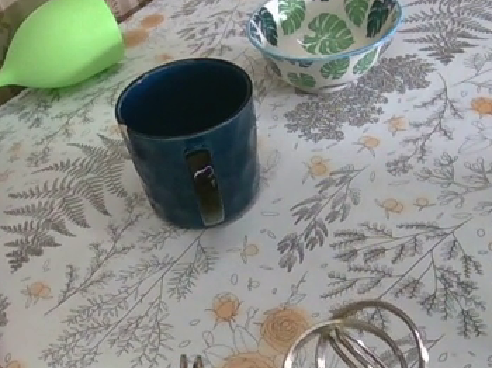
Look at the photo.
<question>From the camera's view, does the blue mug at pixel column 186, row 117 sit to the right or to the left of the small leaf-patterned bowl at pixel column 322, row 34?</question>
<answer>left</answer>
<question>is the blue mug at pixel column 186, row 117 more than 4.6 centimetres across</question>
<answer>yep</answer>
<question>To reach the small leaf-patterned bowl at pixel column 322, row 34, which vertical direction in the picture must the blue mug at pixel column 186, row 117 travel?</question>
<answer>up</answer>
